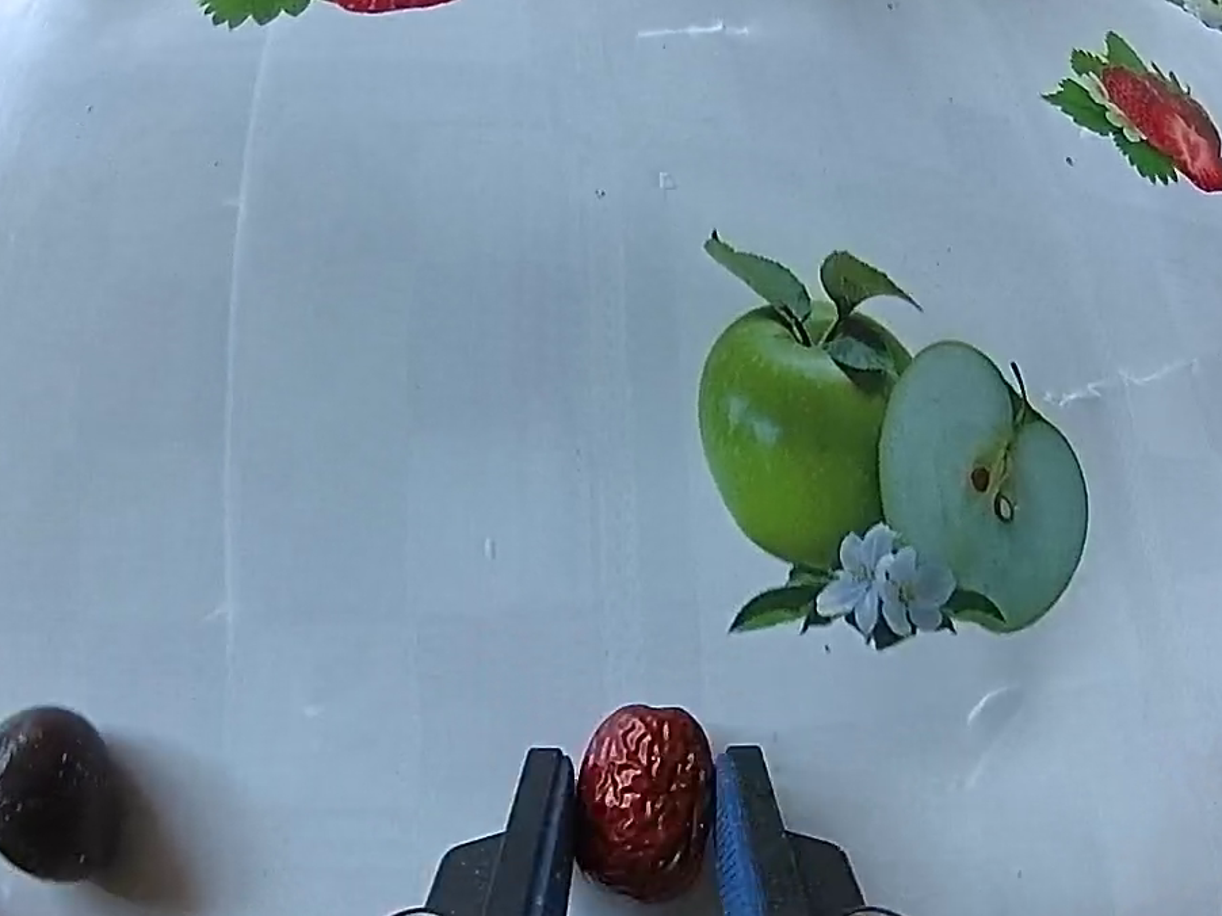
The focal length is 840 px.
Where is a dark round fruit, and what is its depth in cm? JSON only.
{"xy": [46, 790], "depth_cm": 9.4}
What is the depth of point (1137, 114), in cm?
21.6
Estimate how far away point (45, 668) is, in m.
0.113
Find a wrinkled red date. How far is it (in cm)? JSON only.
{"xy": [644, 805], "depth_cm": 11.3}
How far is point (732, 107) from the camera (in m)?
0.166
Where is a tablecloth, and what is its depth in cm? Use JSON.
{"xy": [409, 320], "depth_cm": 13.7}
